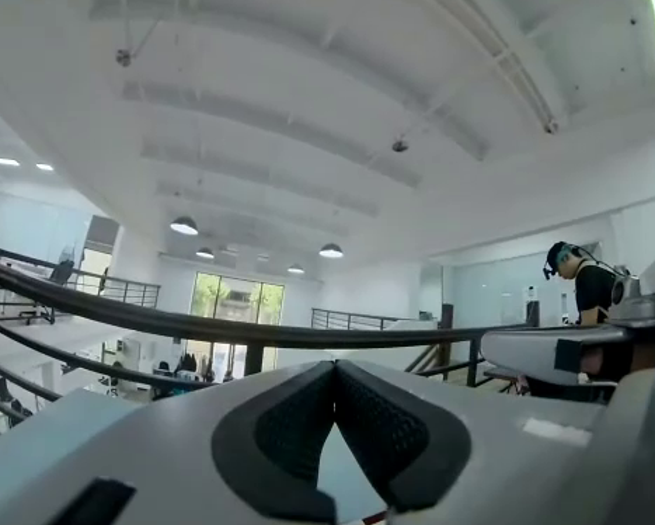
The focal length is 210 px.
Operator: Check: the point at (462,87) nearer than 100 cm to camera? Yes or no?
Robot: no
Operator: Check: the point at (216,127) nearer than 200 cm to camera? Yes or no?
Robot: no
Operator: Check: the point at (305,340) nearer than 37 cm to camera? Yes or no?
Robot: no
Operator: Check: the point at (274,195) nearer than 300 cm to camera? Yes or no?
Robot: no
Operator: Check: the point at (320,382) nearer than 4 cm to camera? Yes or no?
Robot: no
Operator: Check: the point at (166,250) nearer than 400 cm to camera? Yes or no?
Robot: no
